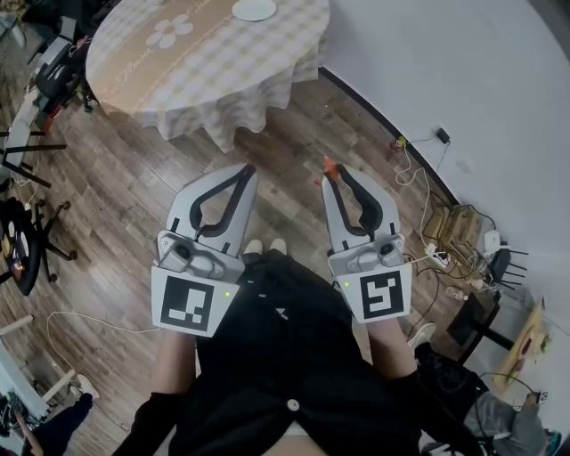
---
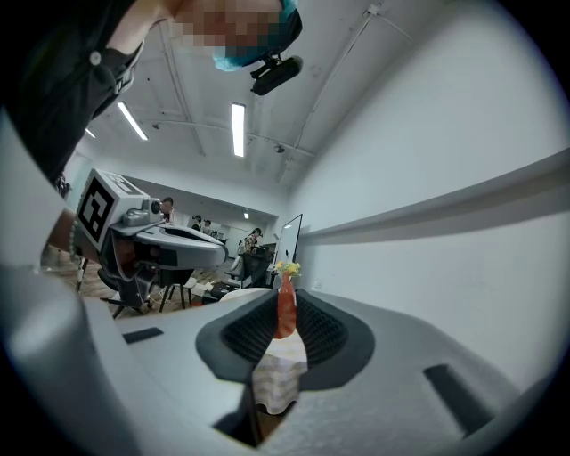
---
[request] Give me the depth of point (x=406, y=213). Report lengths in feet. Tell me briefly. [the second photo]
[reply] 2.2 feet or so.
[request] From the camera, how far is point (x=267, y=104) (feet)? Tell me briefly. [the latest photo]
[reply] It's about 5.5 feet away.
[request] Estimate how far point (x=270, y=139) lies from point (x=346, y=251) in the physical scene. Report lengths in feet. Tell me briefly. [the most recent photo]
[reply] That's roughly 7.3 feet.
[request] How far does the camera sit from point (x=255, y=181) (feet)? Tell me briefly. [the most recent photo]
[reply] Maybe 12.0 feet.
